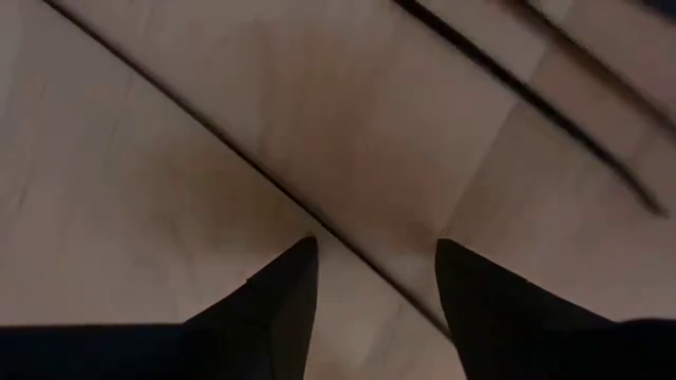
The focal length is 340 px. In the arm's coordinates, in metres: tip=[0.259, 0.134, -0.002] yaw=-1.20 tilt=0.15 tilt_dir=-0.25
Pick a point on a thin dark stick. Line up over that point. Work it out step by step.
Thin dark stick: at (300, 203)
Spot straight below the gripper: (372, 246)
Offset right in the picture ≈ -0.023 m
Offset up in the picture ≈ 0.015 m
Picture right, in the arm's axes = (cos(yaw), sin(yaw)) = (cos(-1.20), sin(-1.20)) = (0.362, -0.932)
Picture up, in the arm's axes = (-sin(yaw), cos(yaw)) = (0.932, 0.362)
Move = offset right * picture right + offset up * picture up = -0.023 * (0.362, -0.932) + 0.015 * (0.932, 0.362) = (0.006, 0.027) m
Target = tip + move = (0.259, 0.134) + (0.006, 0.027) = (0.265, 0.161) m
Distance to move = sqrt(0.006^2 + 0.027^2) = 0.028 m
Lined up before the move (within 0.02 m)? 0.028 >= 0.02, so no
